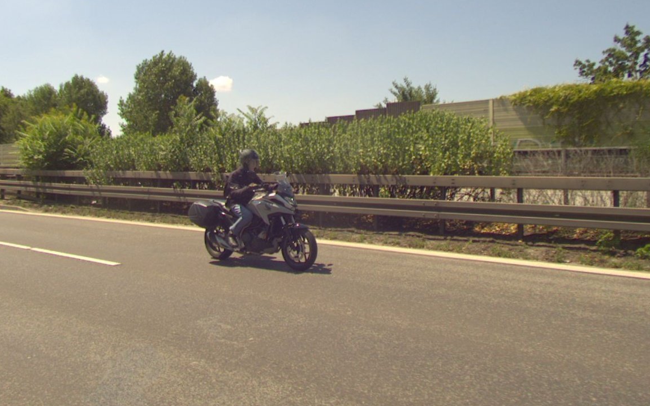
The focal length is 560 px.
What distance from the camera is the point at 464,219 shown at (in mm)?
9549

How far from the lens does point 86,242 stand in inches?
435

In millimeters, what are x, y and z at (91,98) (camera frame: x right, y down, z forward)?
(-32845, -14257, 75939)

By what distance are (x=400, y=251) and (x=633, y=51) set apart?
2940cm

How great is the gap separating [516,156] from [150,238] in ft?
22.2

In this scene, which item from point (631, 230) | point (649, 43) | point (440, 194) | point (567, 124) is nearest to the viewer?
point (631, 230)

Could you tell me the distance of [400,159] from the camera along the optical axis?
1062cm

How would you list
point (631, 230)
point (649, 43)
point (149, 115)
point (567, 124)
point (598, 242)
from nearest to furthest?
1. point (631, 230)
2. point (598, 242)
3. point (567, 124)
4. point (649, 43)
5. point (149, 115)

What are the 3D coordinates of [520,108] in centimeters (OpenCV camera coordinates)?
(971, -467, 2902)

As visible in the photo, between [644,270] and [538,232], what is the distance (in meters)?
1.93

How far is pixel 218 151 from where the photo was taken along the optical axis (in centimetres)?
1331

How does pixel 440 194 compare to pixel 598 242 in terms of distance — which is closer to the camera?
pixel 598 242

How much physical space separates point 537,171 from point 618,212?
4.78 feet

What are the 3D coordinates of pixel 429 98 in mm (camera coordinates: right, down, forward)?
(6226, -6111, 34234)

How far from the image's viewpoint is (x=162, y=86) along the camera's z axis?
189 feet

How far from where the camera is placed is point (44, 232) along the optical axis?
43.0 feet

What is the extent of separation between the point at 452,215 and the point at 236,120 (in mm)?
6177

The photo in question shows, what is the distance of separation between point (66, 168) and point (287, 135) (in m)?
9.93

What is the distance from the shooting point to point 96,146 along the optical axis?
19358mm

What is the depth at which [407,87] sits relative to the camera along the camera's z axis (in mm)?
34287

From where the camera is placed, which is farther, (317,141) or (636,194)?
(317,141)

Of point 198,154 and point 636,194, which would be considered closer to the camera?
point 636,194

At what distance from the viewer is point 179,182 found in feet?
45.8
